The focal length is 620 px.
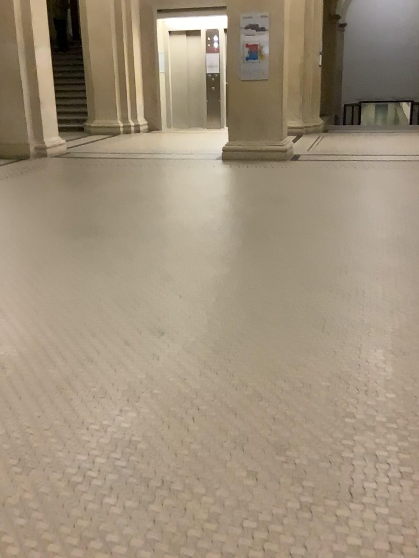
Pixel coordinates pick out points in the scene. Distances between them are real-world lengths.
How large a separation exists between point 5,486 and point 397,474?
1.36 meters

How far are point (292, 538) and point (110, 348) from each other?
1541 millimetres

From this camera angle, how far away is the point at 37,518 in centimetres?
204

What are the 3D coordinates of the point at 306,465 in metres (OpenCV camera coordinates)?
(0.35, 0.67, 2.28)

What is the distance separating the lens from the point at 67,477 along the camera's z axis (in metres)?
2.24

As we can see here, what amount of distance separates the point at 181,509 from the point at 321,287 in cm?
218

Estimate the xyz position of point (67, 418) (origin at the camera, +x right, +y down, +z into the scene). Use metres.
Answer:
(-0.59, 0.58, 2.60)

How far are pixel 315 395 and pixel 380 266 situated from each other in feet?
5.98

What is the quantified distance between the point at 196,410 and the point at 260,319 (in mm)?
998

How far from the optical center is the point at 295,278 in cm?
414

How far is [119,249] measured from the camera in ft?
15.9

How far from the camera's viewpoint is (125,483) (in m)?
2.21

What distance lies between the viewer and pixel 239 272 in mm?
4275

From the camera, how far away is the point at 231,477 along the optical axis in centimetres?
222

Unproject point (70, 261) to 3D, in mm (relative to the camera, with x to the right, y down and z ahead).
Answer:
(-1031, -132, 4596)

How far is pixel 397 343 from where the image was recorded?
321 cm

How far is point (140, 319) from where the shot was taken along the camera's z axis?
3560mm
